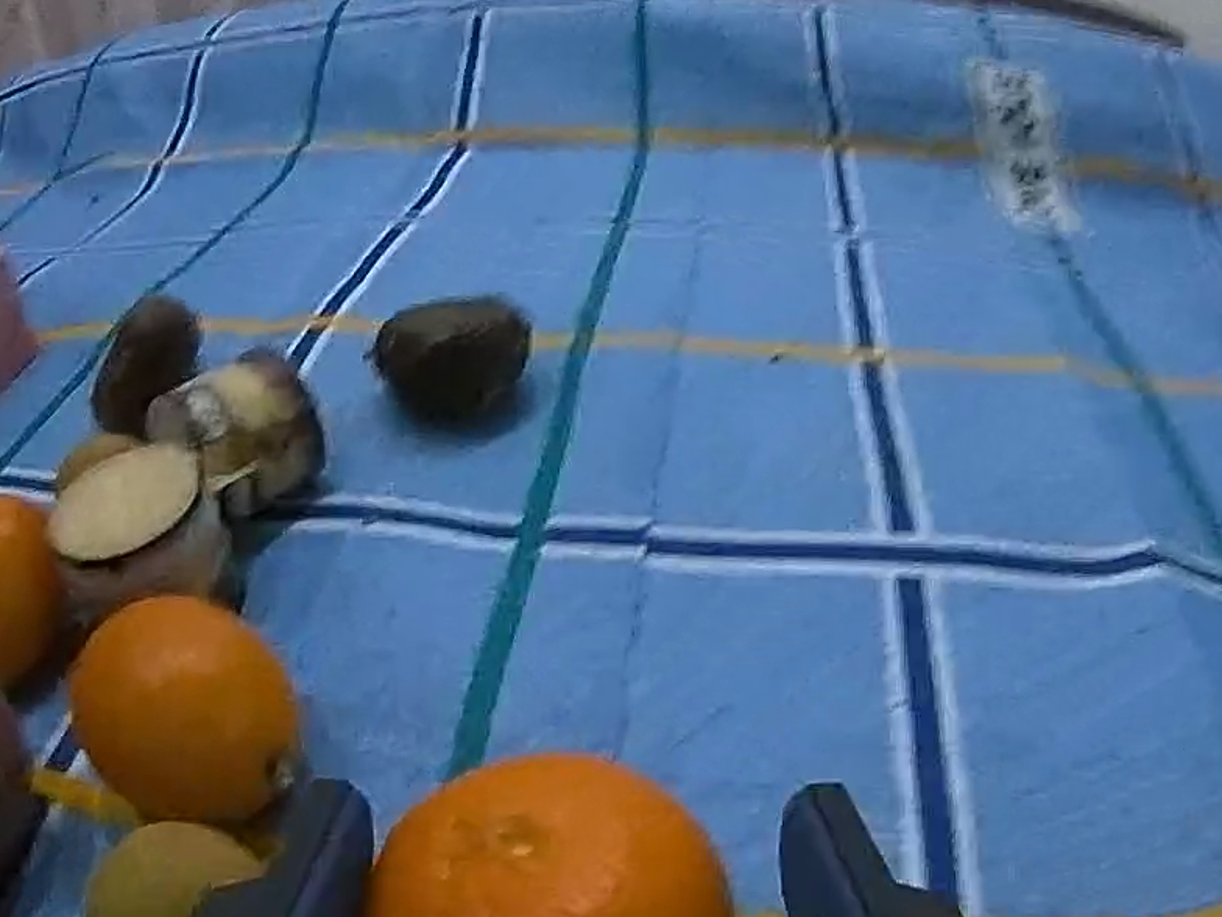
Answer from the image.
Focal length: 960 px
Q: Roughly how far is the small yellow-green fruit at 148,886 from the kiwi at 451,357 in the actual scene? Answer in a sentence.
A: Between the small yellow-green fruit at 148,886 and the kiwi at 451,357, the distance is 14.0 centimetres.
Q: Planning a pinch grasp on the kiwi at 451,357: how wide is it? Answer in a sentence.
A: In reality, the kiwi at 451,357 is 3.6 centimetres wide.
